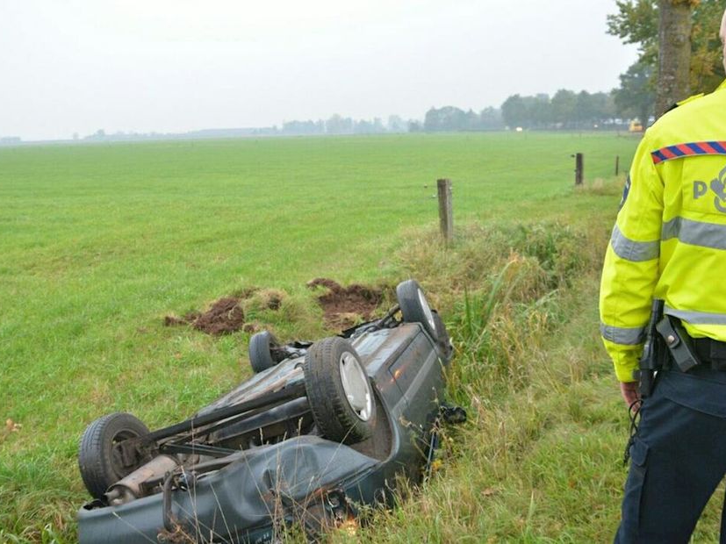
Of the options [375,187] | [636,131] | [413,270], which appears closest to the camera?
[413,270]

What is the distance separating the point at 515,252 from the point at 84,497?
5804mm

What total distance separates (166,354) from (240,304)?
4.50 ft

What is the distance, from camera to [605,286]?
6.90 feet

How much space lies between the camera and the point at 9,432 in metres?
5.11

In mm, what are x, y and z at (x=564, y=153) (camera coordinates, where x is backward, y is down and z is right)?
(-52494, -9192, 15599)

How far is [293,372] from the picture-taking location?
414 centimetres

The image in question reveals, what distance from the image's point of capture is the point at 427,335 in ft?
16.4

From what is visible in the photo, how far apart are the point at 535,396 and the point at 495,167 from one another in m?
34.3

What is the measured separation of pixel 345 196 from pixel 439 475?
1984 cm

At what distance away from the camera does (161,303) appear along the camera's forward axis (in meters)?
8.51

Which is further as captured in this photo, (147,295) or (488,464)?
(147,295)

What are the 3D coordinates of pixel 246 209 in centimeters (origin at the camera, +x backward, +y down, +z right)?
(-1974, -178, -329)

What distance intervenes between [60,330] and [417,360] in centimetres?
471

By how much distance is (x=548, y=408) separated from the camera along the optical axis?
168 inches

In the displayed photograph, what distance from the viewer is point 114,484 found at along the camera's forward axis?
3304 mm

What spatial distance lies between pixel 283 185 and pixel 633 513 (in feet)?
90.7

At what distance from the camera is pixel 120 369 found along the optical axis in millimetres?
6324

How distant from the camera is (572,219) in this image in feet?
39.2

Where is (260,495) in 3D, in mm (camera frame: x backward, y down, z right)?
(-2995, 960, -440)

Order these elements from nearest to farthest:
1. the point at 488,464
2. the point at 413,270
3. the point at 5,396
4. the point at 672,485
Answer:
the point at 672,485 → the point at 488,464 → the point at 5,396 → the point at 413,270

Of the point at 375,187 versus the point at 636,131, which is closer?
the point at 375,187

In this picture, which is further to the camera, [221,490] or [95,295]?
[95,295]
